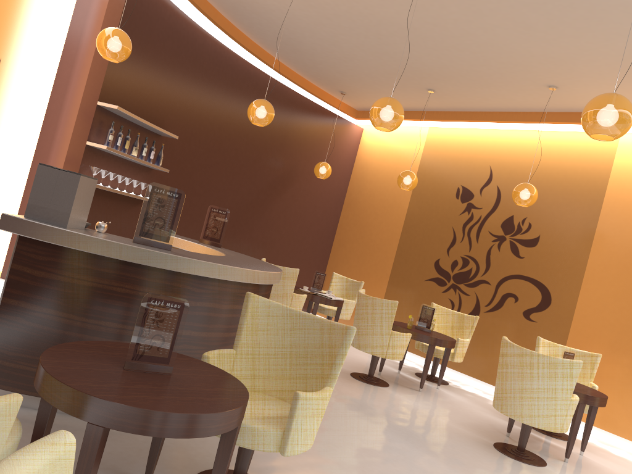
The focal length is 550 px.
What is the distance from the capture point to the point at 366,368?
7174mm

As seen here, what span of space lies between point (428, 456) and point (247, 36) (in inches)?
237

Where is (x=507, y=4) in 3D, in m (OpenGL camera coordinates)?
(1.77, 2.16, -5.06)

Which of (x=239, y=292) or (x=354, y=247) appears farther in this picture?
(x=354, y=247)

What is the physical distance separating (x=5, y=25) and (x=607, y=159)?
728cm

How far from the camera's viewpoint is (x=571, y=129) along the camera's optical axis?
7687 mm

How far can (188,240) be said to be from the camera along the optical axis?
18.3ft

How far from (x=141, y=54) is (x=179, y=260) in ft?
12.7

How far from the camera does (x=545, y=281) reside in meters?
7.60

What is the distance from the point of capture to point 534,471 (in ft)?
15.3

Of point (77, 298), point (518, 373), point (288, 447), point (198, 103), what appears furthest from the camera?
point (198, 103)

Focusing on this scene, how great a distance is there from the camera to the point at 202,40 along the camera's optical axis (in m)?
7.37

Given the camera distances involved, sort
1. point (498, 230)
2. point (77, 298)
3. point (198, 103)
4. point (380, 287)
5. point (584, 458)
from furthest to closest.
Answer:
point (380, 287)
point (498, 230)
point (198, 103)
point (584, 458)
point (77, 298)

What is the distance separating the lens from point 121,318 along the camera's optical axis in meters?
3.38

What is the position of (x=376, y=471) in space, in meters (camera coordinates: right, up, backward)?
(0.41, -1.60, -3.75)

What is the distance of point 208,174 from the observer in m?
8.08

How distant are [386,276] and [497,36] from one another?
4.74 m

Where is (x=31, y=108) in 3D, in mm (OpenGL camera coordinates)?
(-3131, 1418, -6030)

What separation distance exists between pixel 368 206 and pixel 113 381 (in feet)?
27.1

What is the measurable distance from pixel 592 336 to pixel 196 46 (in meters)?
6.41

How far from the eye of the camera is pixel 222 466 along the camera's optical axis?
89.2 inches

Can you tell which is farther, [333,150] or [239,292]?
[333,150]

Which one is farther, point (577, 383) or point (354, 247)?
point (354, 247)
